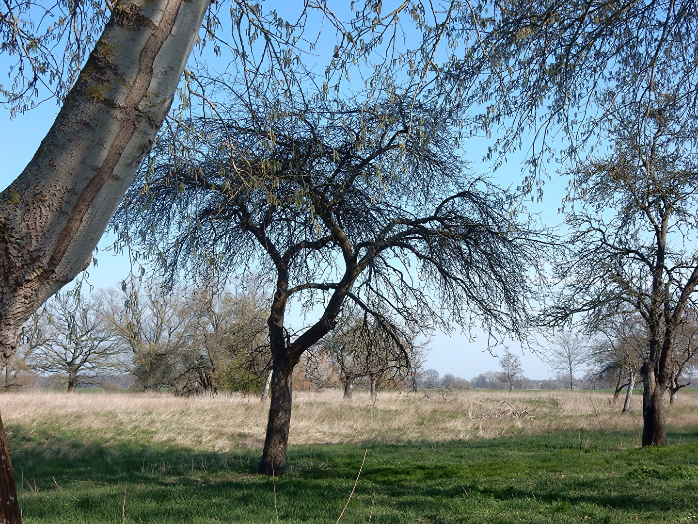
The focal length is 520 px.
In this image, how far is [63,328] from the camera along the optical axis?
452 centimetres

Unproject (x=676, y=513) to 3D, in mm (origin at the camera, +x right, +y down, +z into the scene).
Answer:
(3898, 2982, 6230)

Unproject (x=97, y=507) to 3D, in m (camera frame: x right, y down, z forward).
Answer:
(-3.49, 3.41, 7.28)

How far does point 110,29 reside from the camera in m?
2.32

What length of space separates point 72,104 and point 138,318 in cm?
307

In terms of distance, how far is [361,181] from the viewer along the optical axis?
967 cm

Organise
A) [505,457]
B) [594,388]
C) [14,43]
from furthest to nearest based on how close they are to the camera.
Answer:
[594,388] → [505,457] → [14,43]

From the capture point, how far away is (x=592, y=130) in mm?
6184

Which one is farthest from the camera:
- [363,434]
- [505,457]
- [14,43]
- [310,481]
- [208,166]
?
[363,434]

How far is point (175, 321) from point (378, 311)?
24355 mm

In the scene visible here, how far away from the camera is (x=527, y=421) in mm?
21641

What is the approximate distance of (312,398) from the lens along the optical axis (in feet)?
92.3

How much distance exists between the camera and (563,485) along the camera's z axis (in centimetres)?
805

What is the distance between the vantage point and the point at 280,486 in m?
8.94

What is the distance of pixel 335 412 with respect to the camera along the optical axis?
72.8 feet

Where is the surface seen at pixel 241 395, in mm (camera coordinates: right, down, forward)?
(-5540, 6835, 26922)

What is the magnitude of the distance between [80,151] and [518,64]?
16.7 ft

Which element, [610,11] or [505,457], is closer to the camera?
[610,11]

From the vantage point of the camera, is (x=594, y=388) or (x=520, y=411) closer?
(x=520, y=411)

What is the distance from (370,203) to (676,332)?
7.95 metres

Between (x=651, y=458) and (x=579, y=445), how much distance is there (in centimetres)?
239

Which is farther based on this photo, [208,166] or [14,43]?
[208,166]

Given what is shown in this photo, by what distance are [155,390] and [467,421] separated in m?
23.1
